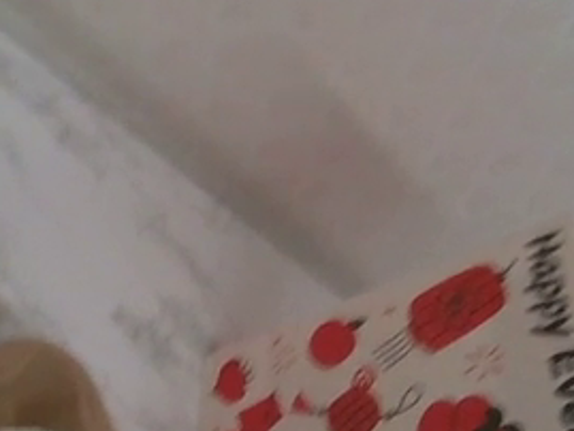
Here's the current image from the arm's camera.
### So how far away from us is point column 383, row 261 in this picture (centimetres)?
~82.3 centimetres

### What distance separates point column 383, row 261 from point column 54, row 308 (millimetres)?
~400 millimetres

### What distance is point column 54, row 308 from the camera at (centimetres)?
~49.7 centimetres

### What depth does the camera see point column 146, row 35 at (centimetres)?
~61.1 centimetres

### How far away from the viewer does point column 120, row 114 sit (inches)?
~25.3 inches

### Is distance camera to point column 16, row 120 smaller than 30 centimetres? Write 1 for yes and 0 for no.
0

